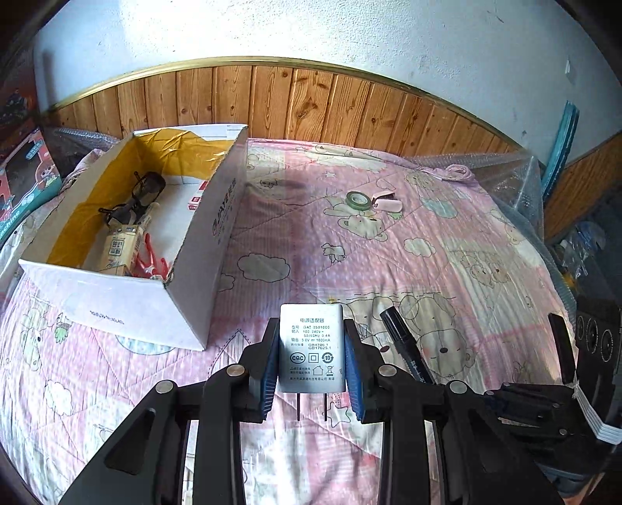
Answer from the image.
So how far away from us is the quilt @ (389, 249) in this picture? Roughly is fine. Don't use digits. thirty-six centimetres
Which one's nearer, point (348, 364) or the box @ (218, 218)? point (348, 364)
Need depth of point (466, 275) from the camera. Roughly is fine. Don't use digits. thirty-five centimetres
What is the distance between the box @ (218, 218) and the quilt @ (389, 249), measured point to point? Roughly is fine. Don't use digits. twenty-six centimetres
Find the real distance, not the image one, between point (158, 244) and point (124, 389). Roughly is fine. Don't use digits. twenty-one centimetres
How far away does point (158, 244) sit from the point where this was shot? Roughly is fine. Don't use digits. twenty-nine centimetres
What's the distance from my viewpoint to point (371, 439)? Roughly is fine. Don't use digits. eighteen centimetres
